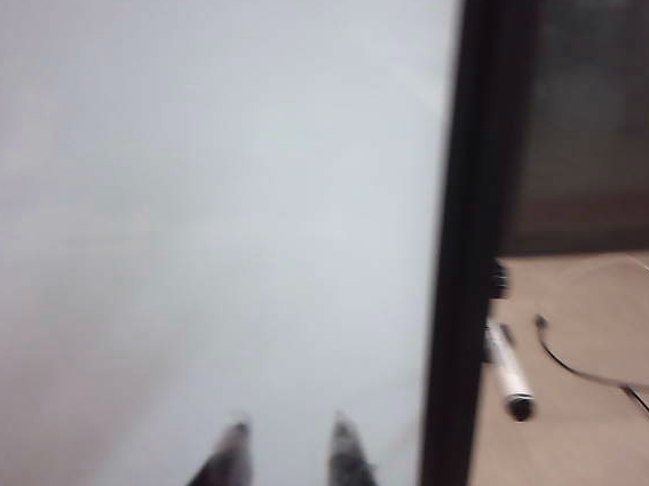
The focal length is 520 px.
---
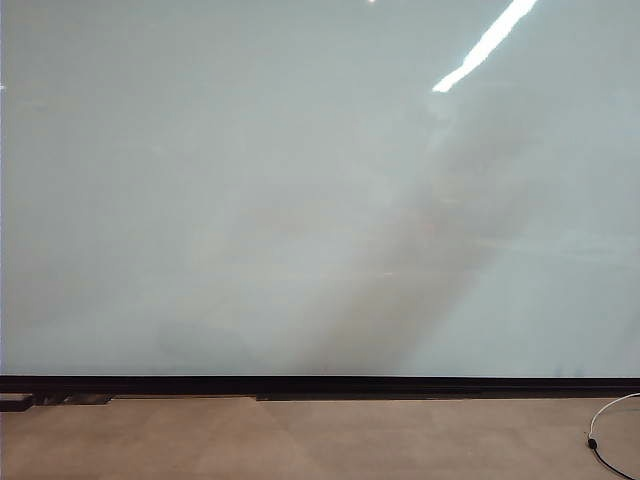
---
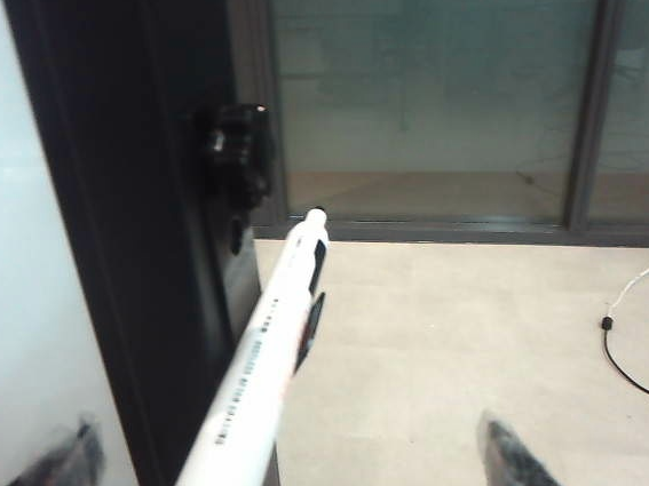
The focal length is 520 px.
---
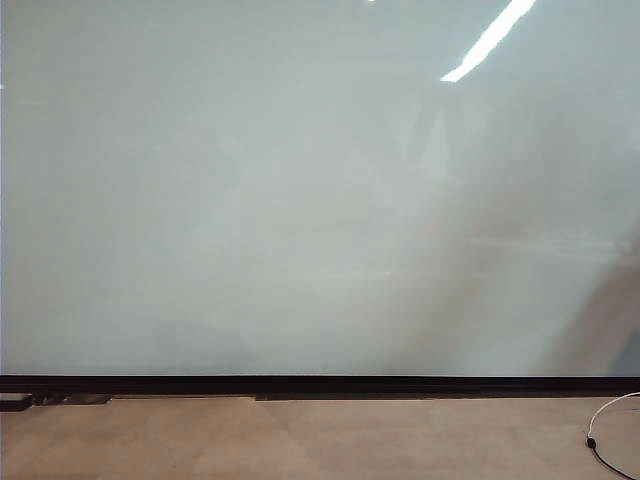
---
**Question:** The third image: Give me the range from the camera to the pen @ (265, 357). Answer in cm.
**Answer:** 11.8 cm

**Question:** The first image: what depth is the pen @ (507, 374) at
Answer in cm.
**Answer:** 32.1 cm

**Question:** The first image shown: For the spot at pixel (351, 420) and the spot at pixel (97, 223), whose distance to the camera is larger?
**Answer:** the spot at pixel (351, 420)

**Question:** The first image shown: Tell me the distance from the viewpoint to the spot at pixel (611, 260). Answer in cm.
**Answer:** 213.5 cm

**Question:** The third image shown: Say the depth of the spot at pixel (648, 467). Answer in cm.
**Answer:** 103.4 cm

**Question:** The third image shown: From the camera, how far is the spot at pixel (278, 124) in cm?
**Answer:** 169.4 cm

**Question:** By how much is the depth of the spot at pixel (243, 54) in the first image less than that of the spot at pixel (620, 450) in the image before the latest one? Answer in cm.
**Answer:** 79.4 cm

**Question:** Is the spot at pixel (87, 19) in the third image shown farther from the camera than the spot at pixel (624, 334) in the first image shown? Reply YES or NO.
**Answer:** NO

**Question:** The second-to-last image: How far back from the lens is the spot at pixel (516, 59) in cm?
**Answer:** 150.8 cm

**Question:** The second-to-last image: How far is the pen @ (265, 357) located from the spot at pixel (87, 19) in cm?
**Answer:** 7.4 cm

